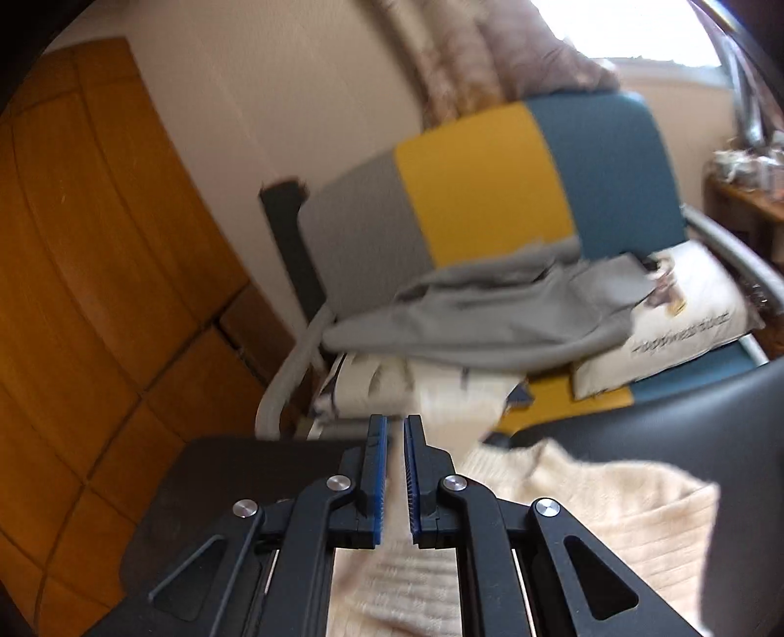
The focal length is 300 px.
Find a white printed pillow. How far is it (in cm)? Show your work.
Location: (363, 385)
Endpoints: (420, 360), (421, 413)
Size in pixels = √((421 - 420)² + (413 - 360)²) = 53 px
Real size ≈ 11.2 cm
Distance from the camera = focal length · real size / size in pixels = 300 · 11.2 / 53 = 63.4 cm
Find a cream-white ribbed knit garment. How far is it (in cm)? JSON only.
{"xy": [398, 574], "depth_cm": 22.0}
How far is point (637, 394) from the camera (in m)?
0.400
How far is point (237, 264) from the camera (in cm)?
119.6
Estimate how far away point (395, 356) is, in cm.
68.2
